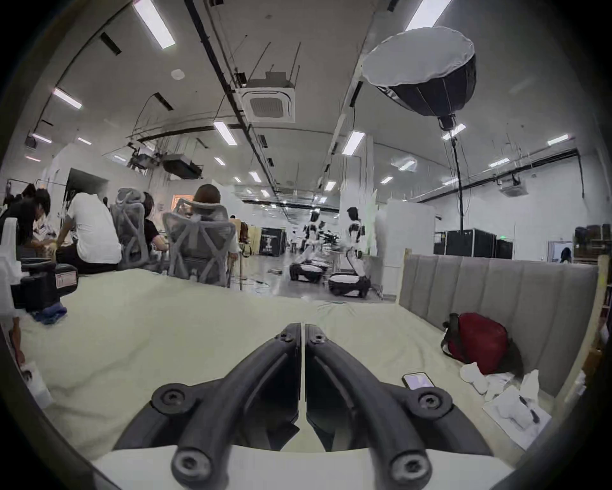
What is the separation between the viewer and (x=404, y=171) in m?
6.326

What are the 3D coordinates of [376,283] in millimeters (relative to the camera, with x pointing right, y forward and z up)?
(1319, 3206, -724)

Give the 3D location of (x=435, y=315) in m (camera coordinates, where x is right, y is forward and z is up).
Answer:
(0.626, 0.694, -0.338)

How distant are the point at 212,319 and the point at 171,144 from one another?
25.667ft

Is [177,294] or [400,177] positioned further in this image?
[400,177]

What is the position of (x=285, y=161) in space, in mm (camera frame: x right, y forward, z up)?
(-885, 7319, 3643)

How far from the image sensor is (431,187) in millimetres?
6503

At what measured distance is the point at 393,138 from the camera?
5.244 metres

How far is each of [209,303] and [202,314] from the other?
5.26 inches

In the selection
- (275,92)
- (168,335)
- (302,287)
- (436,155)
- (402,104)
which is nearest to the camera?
(168,335)

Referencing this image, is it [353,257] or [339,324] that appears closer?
[339,324]

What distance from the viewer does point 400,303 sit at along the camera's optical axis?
1045 mm

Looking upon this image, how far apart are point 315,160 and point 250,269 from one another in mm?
5239

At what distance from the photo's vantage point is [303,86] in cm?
341.1

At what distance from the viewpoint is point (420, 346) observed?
0.517 metres

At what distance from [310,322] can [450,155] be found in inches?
312.91

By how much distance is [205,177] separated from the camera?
646.5 centimetres

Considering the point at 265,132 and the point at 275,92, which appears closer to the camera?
the point at 275,92

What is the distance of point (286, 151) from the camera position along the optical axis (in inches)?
262.98

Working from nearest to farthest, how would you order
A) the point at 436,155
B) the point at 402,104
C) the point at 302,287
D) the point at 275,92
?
the point at 402,104
the point at 275,92
the point at 302,287
the point at 436,155

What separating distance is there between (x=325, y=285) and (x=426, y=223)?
229.1 cm

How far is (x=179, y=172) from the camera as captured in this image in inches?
217.50

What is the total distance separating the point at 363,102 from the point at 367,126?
3.558ft
